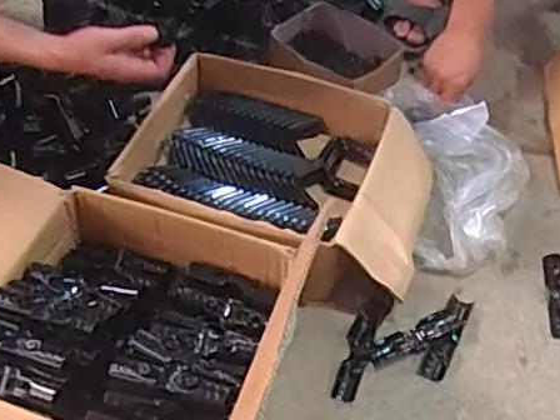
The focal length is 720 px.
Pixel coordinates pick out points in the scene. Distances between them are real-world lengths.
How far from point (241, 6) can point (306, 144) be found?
0.352m

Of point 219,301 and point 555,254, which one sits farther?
point 555,254

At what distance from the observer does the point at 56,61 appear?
2.846ft

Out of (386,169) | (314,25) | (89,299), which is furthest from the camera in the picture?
(314,25)

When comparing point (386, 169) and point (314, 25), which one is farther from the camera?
point (314, 25)

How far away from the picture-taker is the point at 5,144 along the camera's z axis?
1.037 metres

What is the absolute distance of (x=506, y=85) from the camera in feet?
4.159

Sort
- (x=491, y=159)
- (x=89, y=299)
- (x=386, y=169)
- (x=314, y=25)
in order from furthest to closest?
(x=314, y=25), (x=491, y=159), (x=386, y=169), (x=89, y=299)

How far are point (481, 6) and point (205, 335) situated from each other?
2.166 feet

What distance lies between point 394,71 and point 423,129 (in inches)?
5.56

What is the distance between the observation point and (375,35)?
1272 mm

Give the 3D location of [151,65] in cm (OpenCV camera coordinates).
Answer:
(-15.9, -17.9, 89.0)

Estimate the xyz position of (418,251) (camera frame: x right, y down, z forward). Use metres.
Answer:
(0.193, 0.059, 1.016)

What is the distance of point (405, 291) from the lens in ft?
3.158

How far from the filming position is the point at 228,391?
73.4 centimetres

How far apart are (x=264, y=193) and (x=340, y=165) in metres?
0.122

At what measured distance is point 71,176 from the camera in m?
1.001

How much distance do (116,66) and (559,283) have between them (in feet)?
2.157

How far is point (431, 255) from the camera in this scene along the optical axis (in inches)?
39.87

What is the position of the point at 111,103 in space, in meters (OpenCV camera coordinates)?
(-0.269, -0.171, 1.143)

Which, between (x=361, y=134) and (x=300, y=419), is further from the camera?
(x=361, y=134)

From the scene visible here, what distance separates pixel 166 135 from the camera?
3.513 ft

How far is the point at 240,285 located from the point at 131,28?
34.4 centimetres
